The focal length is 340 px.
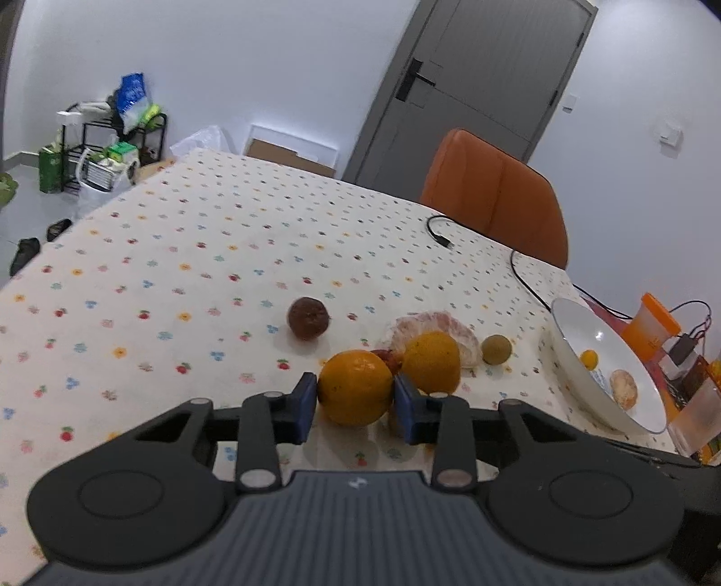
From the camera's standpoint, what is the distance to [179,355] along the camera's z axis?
0.517ft

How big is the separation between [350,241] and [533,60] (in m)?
1.709

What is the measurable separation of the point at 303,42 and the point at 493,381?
1.600 metres

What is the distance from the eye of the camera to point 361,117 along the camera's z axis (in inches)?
56.15

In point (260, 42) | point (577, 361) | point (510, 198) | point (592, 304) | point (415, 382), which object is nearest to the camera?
point (415, 382)

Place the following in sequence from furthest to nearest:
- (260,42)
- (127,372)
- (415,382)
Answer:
(260,42) > (415,382) > (127,372)

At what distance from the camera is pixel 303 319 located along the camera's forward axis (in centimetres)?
19.4

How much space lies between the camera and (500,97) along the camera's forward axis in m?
1.339

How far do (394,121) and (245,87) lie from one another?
2.418ft

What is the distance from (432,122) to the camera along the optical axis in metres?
1.435

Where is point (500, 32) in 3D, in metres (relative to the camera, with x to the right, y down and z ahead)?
(0.695, -1.310, 1.125)

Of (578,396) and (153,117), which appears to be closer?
(578,396)

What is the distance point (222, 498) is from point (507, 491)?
54mm

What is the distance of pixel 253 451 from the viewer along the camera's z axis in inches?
2.72

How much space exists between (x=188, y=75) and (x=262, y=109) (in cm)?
44.5

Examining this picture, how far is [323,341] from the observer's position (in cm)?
20.8

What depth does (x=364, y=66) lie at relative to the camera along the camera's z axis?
1273mm

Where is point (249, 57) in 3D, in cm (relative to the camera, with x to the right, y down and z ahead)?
(-50.6, -113.7, 120.4)

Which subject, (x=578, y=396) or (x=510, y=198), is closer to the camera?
(x=578, y=396)

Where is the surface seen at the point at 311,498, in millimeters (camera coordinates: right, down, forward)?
(-8, 36, 54)

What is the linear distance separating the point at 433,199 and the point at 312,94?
119.0cm

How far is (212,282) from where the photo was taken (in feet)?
0.687

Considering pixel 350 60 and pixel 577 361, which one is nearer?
pixel 577 361
